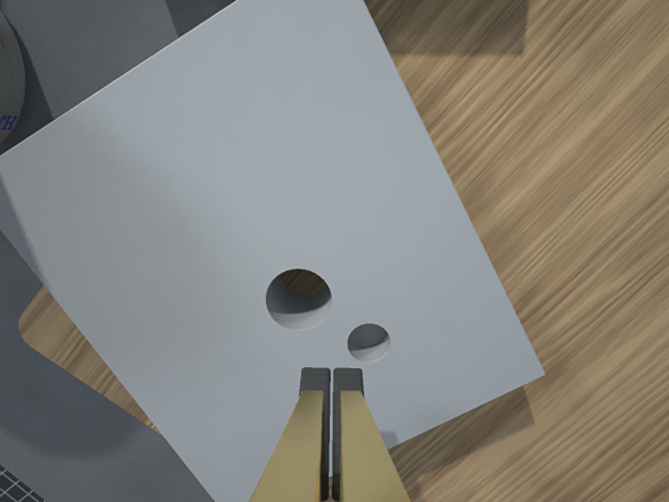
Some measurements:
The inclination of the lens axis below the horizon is 76 degrees.
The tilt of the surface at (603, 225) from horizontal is 0 degrees.
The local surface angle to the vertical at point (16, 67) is 0 degrees.
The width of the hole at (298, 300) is 1 inch.
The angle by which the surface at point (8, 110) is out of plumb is 0 degrees.
